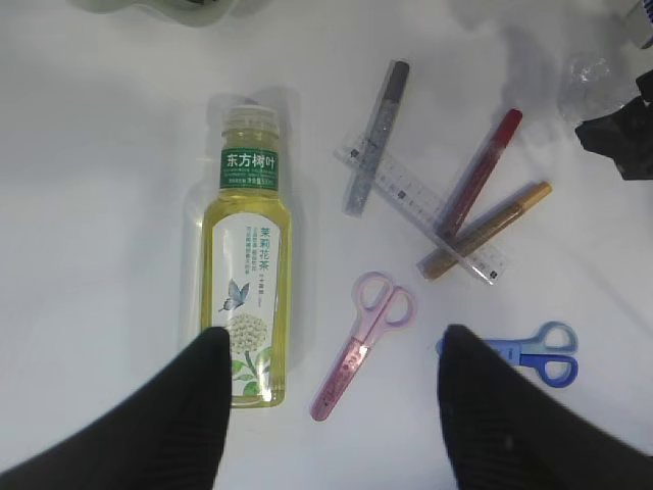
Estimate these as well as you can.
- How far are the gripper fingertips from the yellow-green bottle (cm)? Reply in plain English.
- 21.9 cm.
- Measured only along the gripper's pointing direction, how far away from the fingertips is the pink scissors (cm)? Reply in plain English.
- 24.8 cm ahead.
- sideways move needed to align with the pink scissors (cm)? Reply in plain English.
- 3.3 cm to the right to line up with the pink scissors.
